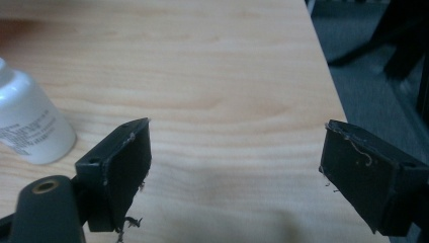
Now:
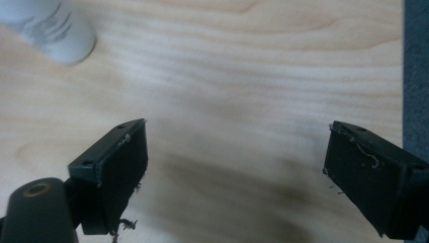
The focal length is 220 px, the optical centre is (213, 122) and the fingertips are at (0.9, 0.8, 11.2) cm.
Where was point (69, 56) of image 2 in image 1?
[46, 157]
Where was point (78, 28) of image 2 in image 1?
[60, 132]
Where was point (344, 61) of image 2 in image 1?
[302, 138]
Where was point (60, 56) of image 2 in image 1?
[36, 157]
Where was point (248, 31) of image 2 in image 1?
[215, 122]
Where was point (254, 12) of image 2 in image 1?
[219, 107]
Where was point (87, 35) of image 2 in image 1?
[68, 138]
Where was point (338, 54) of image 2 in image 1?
[296, 133]
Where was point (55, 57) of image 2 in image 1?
[31, 159]
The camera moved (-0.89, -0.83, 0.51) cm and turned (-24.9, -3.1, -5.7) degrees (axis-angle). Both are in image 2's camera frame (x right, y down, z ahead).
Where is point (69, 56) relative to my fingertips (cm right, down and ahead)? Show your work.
In image 1: (46, 157)
Lens distortion: small, but the parallax is too slight for a reliable depth
Depth: about 12.3 cm
Right of the camera = (x - centre x) * depth / focal length = (69 - 213) * 12.3 / 220 = -8.1 cm
Down from the camera = (y - centre y) * depth / focal length = (56 - 122) * 12.3 / 220 = -3.7 cm
Offset = (right, down, depth) - fingertips = (-8.1, -3.7, 12.3) - (0.9, 0.8, 11.2) = (-9.0, -4.5, 1.1) cm
Between the fingers? no
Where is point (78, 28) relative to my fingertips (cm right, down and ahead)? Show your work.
In image 1: (60, 132)
Lens distortion: small
Corrected for the turn = (60, 132) rotated by (24.9, 3.1, 5.7) degrees = (69, 17)
Parallax in y = 17 - 28 = -11 px
Pixels from centre = 17 - 122 = -105 px
Depth = (focal length * move down - pixels from centre * move ahead) / parallax = (220 * (-0.83) - (-105) * 0.51) / (-11) = (-182.6 - (-53.55)) / (-11) = -129.05 / (-11) = 11.7 cm
Right of the camera = (x - centre x) * depth / focal length = (78 - 213) * 11.7 / 220 = -7.2 cm
Down from the camera = (y - centre y) * depth / focal length = (28 - 122) * 11.7 / 220 = -5.0 cm
Offset = (right, down, depth) - fingertips = (-7.2, -5.0, 11.7) - (0.9, 0.8, 11.2) = (-8.1, -5.8, 0.5) cm
Between the fingers? no
